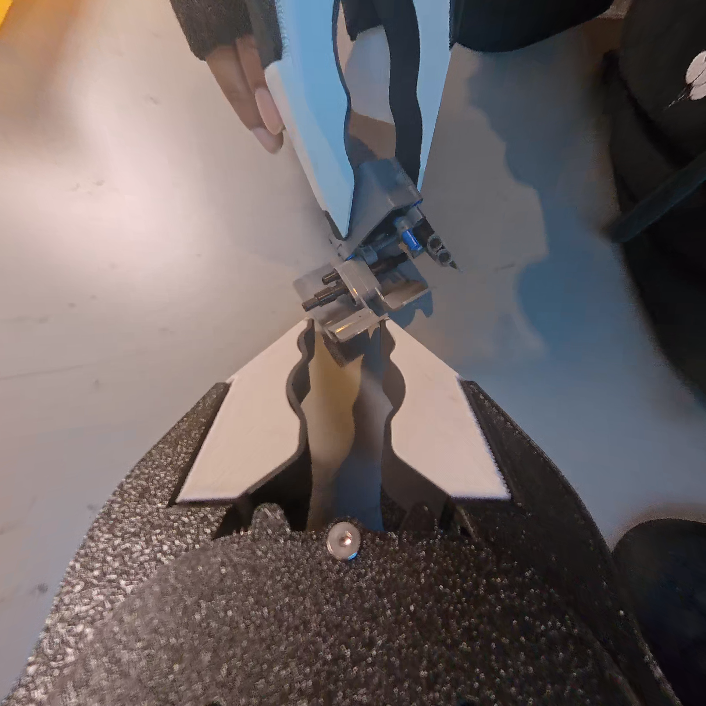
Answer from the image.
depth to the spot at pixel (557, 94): 0.221 metres
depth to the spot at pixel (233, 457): 0.071 metres
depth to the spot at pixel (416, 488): 0.069 metres
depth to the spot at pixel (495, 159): 0.199 metres
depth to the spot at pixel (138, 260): 0.159 metres
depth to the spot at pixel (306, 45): 0.095 metres
